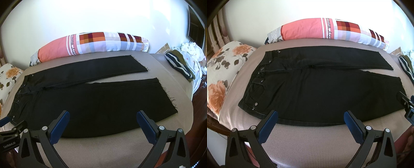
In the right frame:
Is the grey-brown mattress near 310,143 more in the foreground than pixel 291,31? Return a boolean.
True

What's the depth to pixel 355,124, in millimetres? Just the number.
72

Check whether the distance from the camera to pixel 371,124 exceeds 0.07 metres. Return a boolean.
True

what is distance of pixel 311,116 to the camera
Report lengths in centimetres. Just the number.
19.0

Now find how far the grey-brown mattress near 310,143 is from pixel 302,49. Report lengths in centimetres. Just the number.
40.6

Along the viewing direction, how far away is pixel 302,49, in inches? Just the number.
15.1

